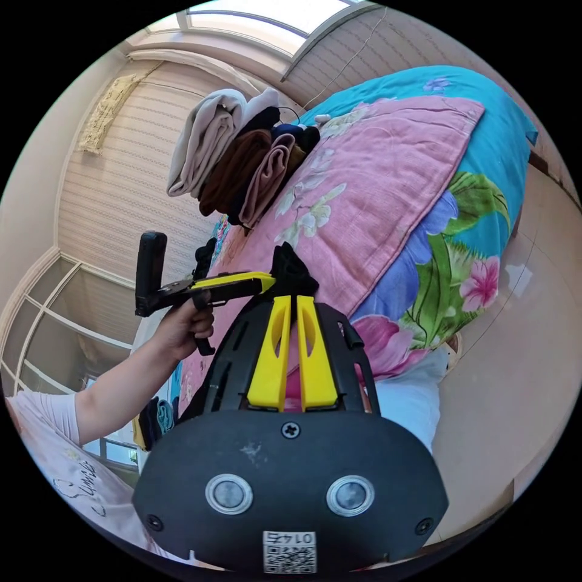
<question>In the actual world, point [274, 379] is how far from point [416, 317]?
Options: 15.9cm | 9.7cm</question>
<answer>15.9cm</answer>
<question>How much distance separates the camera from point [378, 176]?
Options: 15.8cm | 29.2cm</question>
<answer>15.8cm</answer>
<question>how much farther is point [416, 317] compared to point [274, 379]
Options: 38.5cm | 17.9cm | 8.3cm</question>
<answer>8.3cm</answer>
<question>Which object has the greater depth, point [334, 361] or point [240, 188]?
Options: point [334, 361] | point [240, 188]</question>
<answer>point [240, 188]</answer>
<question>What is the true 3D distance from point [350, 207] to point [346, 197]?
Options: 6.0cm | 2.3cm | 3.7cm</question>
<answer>2.3cm</answer>
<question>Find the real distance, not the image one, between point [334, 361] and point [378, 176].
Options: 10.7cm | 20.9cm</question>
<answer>20.9cm</answer>
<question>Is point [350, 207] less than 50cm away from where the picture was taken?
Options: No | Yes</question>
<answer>Yes</answer>
